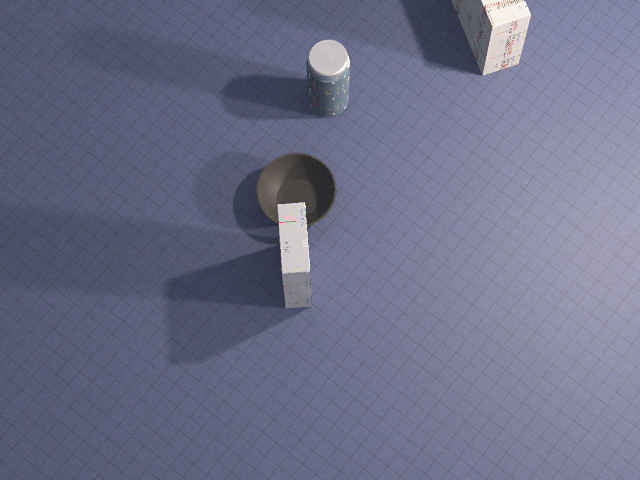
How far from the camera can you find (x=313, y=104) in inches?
92.83

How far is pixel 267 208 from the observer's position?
91.09 inches

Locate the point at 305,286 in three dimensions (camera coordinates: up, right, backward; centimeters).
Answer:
(-6.5, -2.0, -219.2)

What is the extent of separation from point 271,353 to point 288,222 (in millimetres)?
224

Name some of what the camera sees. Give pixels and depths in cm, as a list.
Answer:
- bowl (297,186): 234.5 cm
- box (294,255): 213.5 cm

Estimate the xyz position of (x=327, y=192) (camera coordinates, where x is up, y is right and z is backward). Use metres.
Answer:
(0.071, 0.011, -2.326)

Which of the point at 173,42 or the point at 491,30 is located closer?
the point at 491,30

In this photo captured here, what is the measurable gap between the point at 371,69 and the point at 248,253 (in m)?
0.350

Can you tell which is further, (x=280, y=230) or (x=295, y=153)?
(x=295, y=153)

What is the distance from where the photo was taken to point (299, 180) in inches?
92.43

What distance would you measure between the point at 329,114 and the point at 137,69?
308 mm

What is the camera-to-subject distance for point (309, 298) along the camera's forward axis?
2.249 m

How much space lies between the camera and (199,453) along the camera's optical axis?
7.292ft

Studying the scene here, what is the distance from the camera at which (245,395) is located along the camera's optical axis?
7.377ft

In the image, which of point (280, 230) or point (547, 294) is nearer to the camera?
point (280, 230)

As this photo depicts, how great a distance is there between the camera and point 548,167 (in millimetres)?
2355

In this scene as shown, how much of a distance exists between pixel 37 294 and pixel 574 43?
2.960ft

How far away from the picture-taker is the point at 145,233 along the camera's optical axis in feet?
7.640
